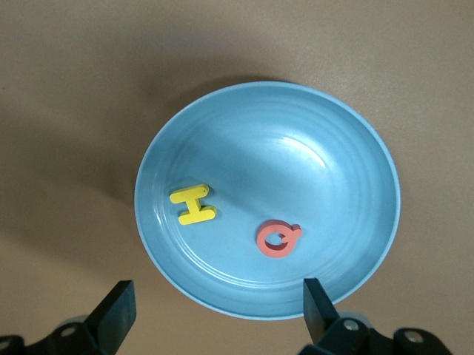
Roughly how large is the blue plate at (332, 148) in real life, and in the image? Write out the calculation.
Actual span ≈ 19.3 cm
Opposite edges: (134, 201), (400, 201)
Apparent span = 400 − 134 = 266 px
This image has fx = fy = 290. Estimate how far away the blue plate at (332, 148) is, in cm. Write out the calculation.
Depth = focal length × actual span / apparent span = 290 × 19.3 / 266 = 21.0 cm
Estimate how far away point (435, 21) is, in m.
0.186
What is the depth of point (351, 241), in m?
0.234
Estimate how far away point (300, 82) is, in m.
0.204
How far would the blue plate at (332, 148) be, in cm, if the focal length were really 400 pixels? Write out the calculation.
Depth = focal length × actual span / apparent span = 400 × 19.3 / 266 = 29.0 cm
